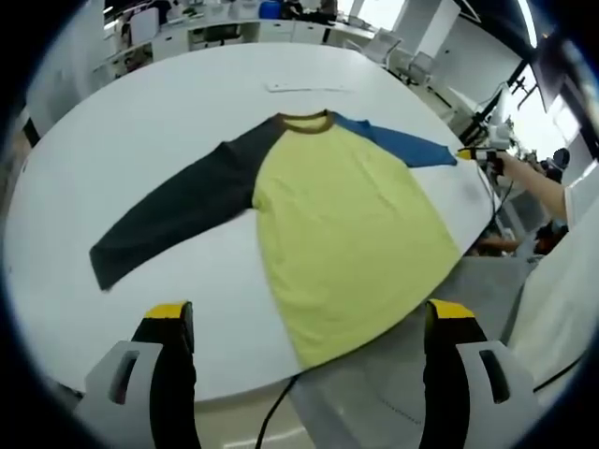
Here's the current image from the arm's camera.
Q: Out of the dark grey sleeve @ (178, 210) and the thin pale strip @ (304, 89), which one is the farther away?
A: the thin pale strip
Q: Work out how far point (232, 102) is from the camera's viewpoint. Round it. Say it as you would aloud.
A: sixteen inches
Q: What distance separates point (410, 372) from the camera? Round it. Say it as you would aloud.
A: eight inches
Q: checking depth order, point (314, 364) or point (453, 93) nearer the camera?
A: point (314, 364)
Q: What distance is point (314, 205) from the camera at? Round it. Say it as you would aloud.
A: twelve inches
